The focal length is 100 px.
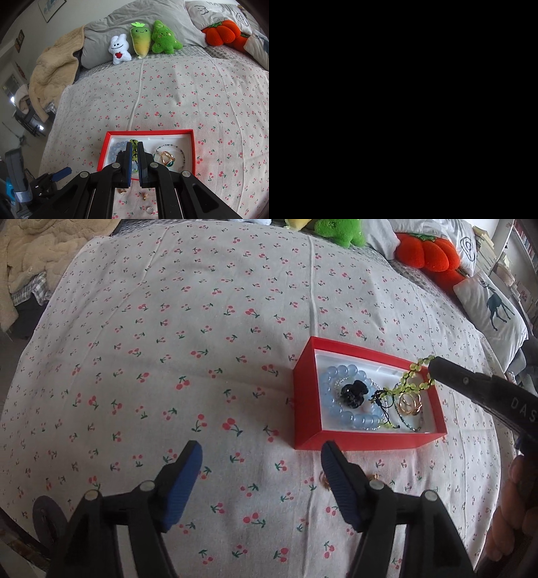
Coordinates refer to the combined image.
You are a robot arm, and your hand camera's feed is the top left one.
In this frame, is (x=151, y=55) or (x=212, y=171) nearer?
(x=212, y=171)

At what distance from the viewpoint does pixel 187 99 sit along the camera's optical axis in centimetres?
26.1

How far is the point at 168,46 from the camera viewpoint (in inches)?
15.86

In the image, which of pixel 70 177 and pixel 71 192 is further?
pixel 70 177

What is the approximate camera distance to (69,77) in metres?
0.64

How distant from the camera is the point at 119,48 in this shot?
46.9 centimetres

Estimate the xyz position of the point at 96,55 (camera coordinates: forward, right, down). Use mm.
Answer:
(586, -269, -432)

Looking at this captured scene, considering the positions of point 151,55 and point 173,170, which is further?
point 151,55

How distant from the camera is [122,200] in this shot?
0.565 feet

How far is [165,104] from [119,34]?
21.57 inches

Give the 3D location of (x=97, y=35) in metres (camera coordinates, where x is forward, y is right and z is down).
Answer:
(0.528, -0.270, -0.596)

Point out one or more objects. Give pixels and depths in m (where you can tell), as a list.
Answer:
- red jewelry box [193, 148]: 0.150 m
- pale blue bead bracelet [114, 151]
- green bead bracelet [134, 148]
- silver ring [149, 209]
- thin dark bead chain [183, 156]

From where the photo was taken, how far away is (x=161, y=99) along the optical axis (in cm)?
29.2

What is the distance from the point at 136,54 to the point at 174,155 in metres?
0.55

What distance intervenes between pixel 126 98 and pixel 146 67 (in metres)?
0.14

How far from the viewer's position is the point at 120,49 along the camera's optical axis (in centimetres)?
47.3

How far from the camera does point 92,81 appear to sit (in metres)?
0.45

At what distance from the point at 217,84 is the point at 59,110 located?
2.721 feet
